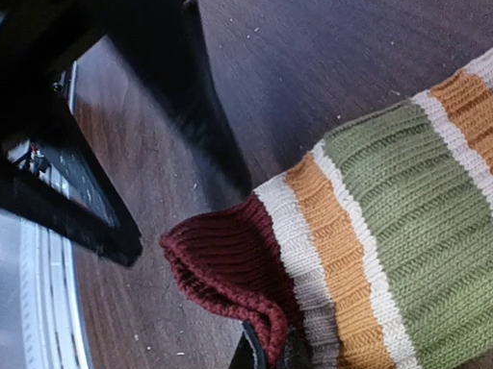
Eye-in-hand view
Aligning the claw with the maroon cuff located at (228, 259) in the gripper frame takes 1.3 centimetres to the left and 2.1 centimetres up.
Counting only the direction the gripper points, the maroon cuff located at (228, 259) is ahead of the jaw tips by 1.4 centimetres.
